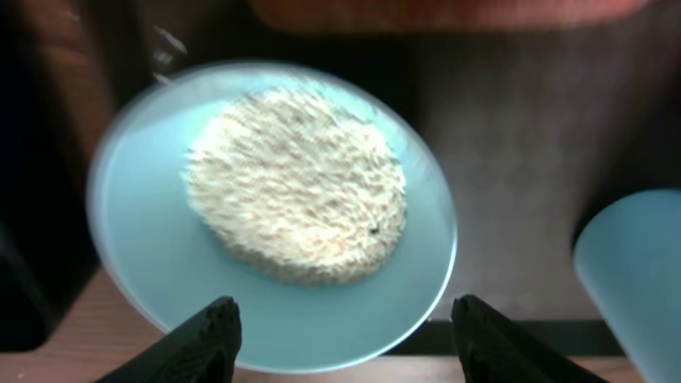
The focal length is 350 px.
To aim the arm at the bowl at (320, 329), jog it 0.9 cm to the left and 4.8 cm down.
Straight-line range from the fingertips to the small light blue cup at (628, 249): 11.8 cm.
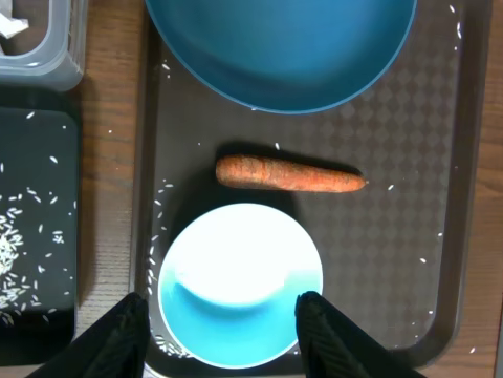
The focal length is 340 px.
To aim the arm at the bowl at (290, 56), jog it 5.9 cm to the right and 4.7 cm up.
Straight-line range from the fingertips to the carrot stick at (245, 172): 16.9 cm.
